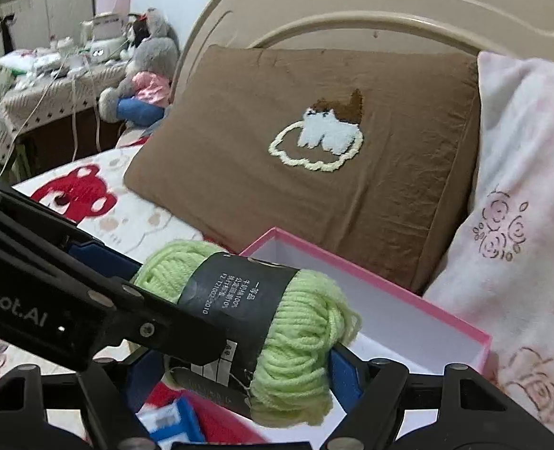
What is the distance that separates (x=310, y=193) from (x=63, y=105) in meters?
1.112

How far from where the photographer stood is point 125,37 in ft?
4.209

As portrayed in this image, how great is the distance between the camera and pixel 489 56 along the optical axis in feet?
0.985

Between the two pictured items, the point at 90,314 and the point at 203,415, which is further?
the point at 203,415

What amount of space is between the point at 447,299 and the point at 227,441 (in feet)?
0.913

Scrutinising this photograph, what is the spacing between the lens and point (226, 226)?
0.534m

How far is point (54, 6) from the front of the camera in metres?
1.952

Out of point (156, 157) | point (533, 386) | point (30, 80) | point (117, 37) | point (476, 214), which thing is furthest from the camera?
point (117, 37)

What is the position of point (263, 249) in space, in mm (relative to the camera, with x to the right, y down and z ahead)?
(-16, 29, 422)

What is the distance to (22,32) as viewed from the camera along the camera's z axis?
73.98 inches

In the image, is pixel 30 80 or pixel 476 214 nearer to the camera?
pixel 476 214

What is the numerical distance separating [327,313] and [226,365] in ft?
0.144

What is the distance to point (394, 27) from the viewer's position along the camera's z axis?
0.418m

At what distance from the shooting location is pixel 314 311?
132 mm

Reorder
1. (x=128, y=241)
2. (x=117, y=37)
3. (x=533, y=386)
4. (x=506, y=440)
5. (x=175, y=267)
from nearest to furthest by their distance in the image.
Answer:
(x=506, y=440)
(x=175, y=267)
(x=533, y=386)
(x=128, y=241)
(x=117, y=37)

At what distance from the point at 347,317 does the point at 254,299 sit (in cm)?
3.9

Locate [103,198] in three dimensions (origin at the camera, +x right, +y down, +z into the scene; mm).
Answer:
(-364, -64, 684)

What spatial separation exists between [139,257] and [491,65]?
1.867 ft

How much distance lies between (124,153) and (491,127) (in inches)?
31.73

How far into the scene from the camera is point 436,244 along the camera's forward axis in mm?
382

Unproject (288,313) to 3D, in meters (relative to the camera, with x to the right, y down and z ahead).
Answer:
(0.004, 0.033, 0.131)

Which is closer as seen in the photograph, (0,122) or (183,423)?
(183,423)

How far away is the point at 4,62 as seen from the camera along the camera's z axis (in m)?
1.138
